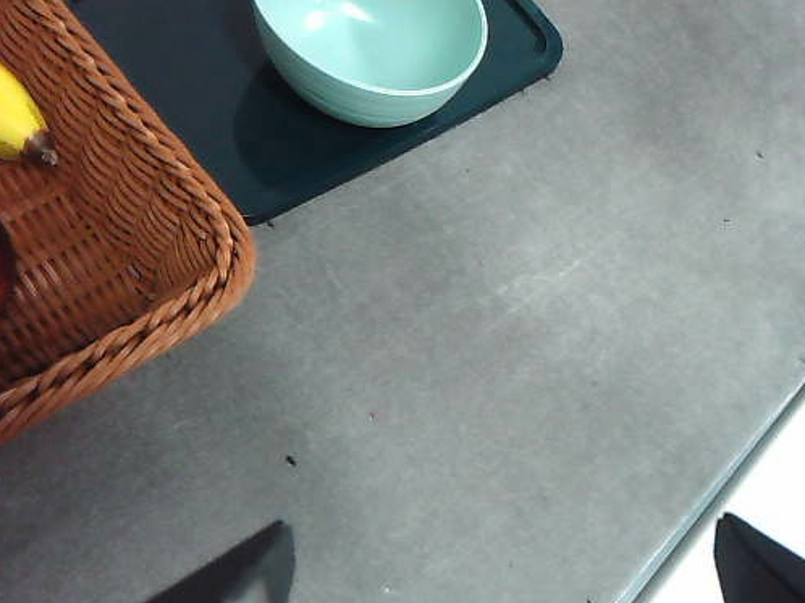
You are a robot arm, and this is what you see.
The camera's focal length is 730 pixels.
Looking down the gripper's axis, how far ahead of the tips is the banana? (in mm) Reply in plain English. The axial distance from the jaws to the banana is 203 mm.
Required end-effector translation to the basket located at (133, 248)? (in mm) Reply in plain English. The move that takes the tool tip to the basket, in its own frame, is 164 mm to the left, 5 mm up and 214 mm forward.
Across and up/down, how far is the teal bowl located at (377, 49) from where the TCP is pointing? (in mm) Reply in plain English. To aim the arm at the teal bowl, jog it 77 mm to the left and 92 mm up.
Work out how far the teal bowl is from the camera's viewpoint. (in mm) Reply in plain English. The distance between the lens and the teal bowl is 433 mm.
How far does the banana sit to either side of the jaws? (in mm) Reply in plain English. The side offset from the fingertips to the banana works out to 199 mm to the left.
